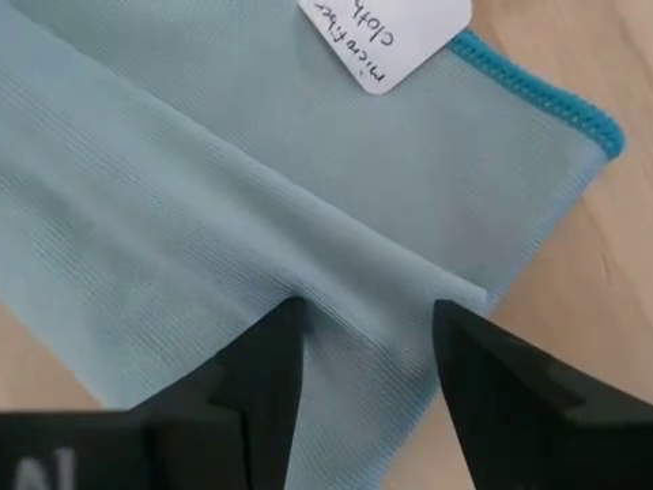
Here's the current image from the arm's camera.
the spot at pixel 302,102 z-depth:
124 millimetres
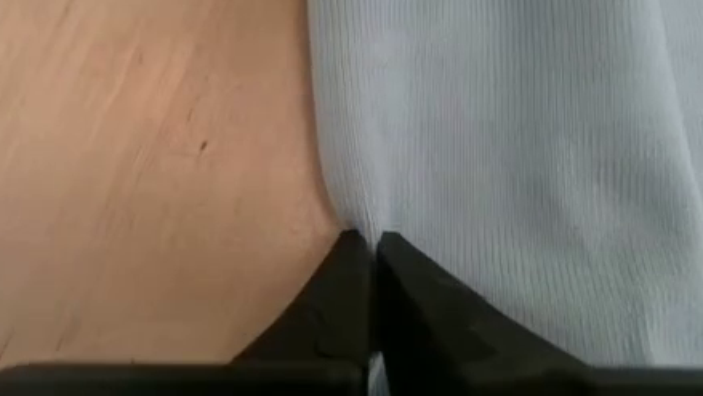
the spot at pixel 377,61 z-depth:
115 millimetres
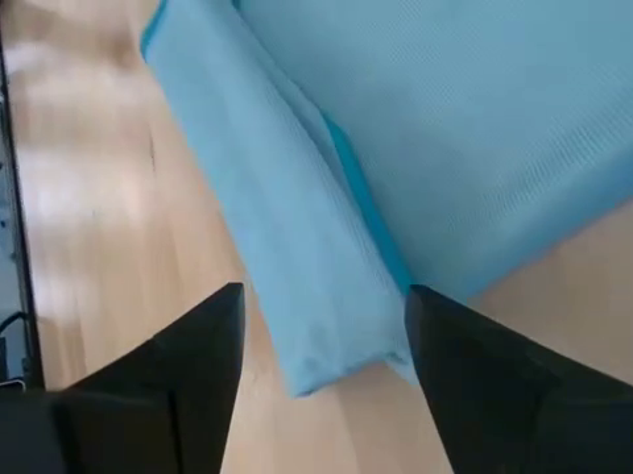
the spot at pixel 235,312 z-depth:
87 millimetres
